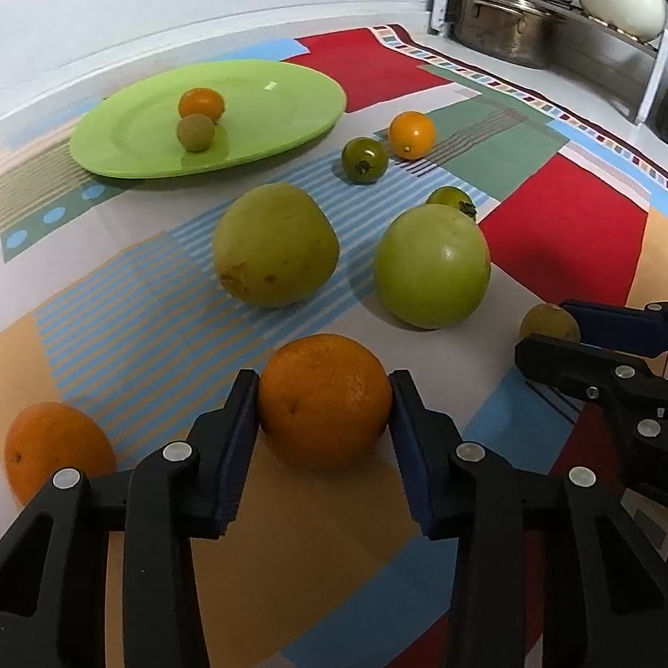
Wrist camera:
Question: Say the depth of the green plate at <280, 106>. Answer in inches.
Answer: Around 11.2 inches.

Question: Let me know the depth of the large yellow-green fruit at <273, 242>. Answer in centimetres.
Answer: Around 13.3 centimetres.

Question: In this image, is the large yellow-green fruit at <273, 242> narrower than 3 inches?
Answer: Yes.

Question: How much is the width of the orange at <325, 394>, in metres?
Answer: Around 0.037 metres.

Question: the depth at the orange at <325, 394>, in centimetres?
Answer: Around 9.6 centimetres.

